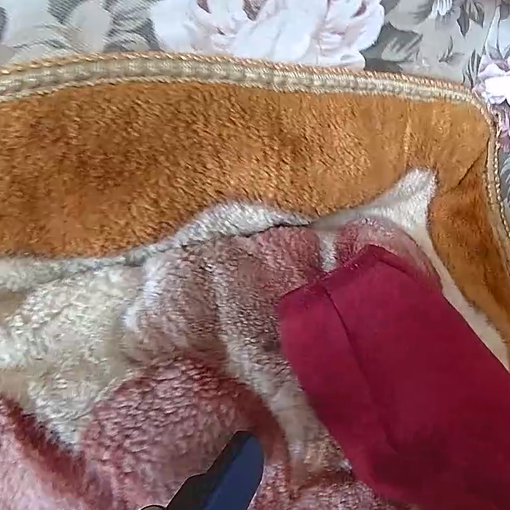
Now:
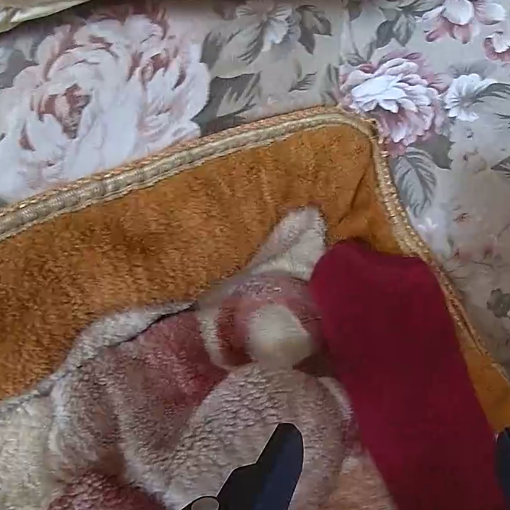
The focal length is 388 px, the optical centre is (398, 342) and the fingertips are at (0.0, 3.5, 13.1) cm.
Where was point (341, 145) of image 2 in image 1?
[470, 124]
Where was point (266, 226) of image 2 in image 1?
[397, 173]
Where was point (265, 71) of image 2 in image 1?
[426, 35]
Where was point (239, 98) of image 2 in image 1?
[401, 50]
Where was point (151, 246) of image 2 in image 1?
[301, 150]
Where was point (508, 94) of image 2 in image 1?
out of view
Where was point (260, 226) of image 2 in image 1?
[392, 171]
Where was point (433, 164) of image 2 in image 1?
out of view
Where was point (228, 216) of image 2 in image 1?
[373, 151]
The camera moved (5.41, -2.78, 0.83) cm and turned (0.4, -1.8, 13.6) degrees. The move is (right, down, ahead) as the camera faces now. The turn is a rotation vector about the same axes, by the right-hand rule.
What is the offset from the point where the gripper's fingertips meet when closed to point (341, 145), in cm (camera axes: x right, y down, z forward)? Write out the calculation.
Match in image 1: (470, 124)
Lens distortion: too large to triangulate
Depth by eye ≈ 21.4 cm
Right of the camera ≈ -3.5 cm
Down from the camera ≈ -12.1 cm
Offset = (right, down, depth) − fingertips = (-3.5, -12.1, 21.4) − (0.0, 3.5, 13.1) = (-3.5, -15.6, 8.3) cm
Between the fingers? no
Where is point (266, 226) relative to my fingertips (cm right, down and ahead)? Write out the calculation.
Match in image 1: (397, 173)
Lens distortion: large, but it mostly cancels out here
With the camera's turn undone = (397, 173) rotated by (-0.4, 1.8, -13.6) degrees = (370, 180)
Shift in x = 370 − 266 = 104 px
Pixels from centre = 370 − 398 = -28 px
Depth = (focal length × move right − pixels from centre × move ahead) ÷ shift = (388 × 5.41 − (-28) × 0.83) ÷ 104 = (2099.08 − (-23.24)) ÷ 104 = 2122.32 ÷ 104 = 20.4 cm
Right of the camera ≈ -7.4 cm
Down from the camera ≈ -6.6 cm
Offset = (right, down, depth) − fingertips = (-7.4, -6.6, 20.4) − (0.0, 3.5, 13.1) = (-7.4, -10.1, 7.3) cm
Between the fingers? no
